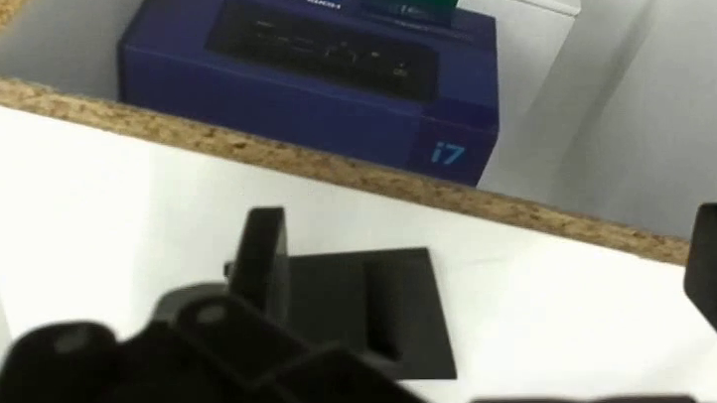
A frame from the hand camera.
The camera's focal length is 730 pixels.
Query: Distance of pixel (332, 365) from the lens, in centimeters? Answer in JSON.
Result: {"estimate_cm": 9.2}
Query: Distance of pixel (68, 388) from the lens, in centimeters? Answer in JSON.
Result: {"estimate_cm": 9.3}
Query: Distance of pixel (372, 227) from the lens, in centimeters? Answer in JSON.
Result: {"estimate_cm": 21.5}
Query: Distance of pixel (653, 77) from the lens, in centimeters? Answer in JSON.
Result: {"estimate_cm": 42.0}
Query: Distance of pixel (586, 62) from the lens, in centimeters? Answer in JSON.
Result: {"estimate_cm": 48.7}
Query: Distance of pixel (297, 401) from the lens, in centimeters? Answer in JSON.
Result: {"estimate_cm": 8.6}
